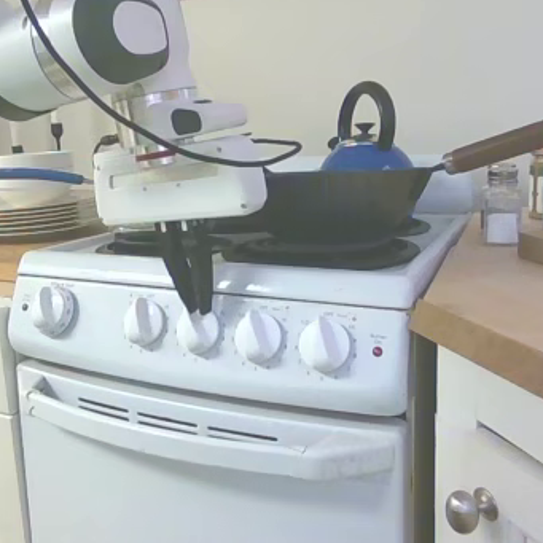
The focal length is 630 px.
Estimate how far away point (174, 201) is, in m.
0.618
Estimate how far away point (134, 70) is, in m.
0.525
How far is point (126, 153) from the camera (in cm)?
64.4
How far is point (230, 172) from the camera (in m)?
0.568
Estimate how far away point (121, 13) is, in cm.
51.0
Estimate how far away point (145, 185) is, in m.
0.637
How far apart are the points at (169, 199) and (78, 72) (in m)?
0.165
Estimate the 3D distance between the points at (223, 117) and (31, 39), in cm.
17.6
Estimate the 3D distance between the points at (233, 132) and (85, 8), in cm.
17.3
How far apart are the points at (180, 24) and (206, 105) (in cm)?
8.4
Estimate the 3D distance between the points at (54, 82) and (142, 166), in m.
0.139
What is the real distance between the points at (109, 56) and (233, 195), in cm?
16.5
